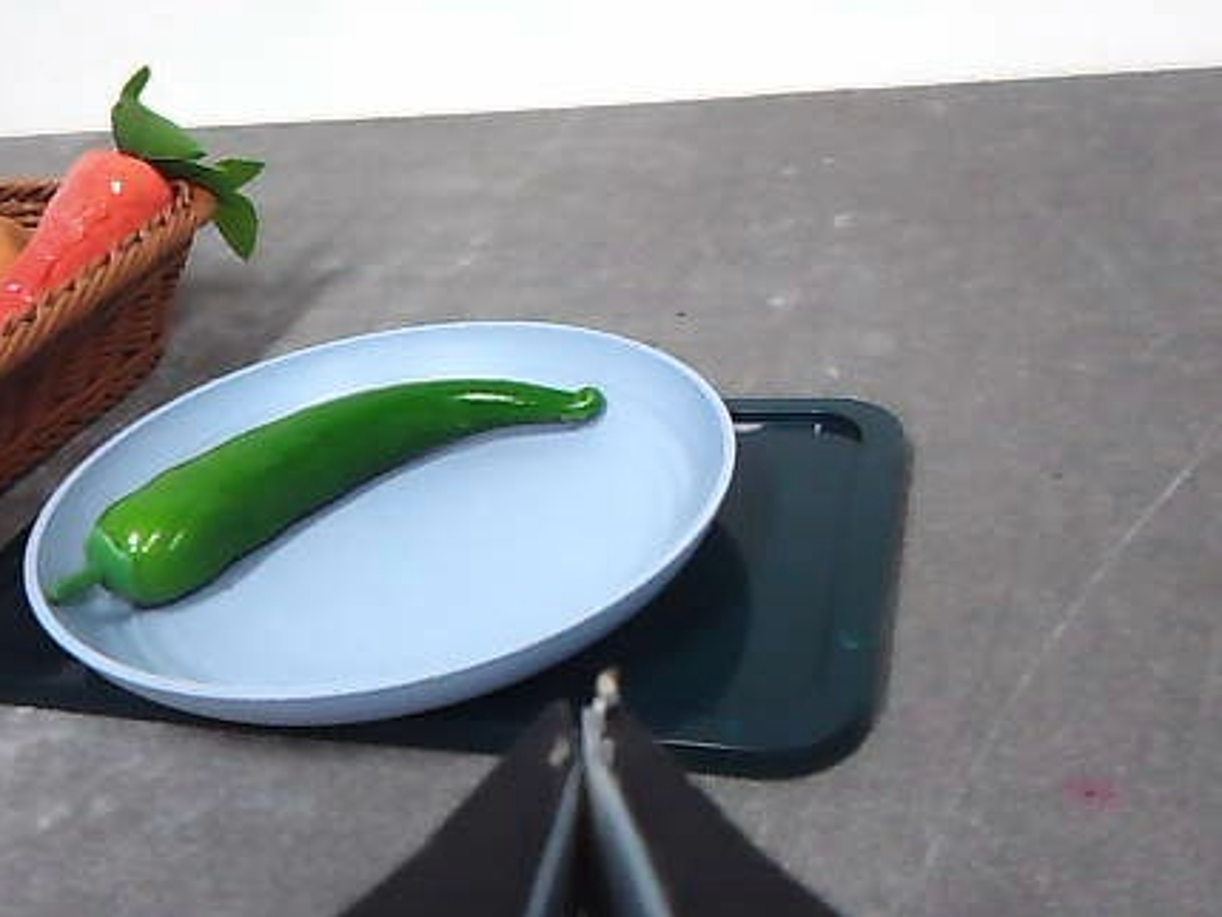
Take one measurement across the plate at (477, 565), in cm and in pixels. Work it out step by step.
True size ≈ 18.8 cm
Opposite edges: (32, 606), (732, 444)
Size in pixels = √((732 - 32)² + (606 - 444)²) = 719 px
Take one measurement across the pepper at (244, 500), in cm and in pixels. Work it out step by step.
True size ≈ 15.0 cm
Opposite edges: (60, 581), (517, 382)
Size in pixels = √((517 - 60)² + (581 - 382)²) = 498 px
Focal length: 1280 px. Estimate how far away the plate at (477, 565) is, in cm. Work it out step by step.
Distance = focal length · true size / size in pixels = 1280 · 18.8 / 719 = 33.5 cm
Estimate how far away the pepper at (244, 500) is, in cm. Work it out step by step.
Distance = focal length · true size / size in pixels = 1280 · 15.0 / 498 = 38.6 cm
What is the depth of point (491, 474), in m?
0.401
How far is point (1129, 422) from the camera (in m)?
0.389
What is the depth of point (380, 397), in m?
0.407
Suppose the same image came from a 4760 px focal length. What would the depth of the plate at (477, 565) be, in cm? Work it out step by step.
Distance = focal length · true size / size in pixels = 4760 · 18.8 / 719 = 124.5 cm
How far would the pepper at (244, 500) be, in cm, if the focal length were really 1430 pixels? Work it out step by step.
Distance = focal length · true size / size in pixels = 1430 · 15.0 / 498 = 43.1 cm
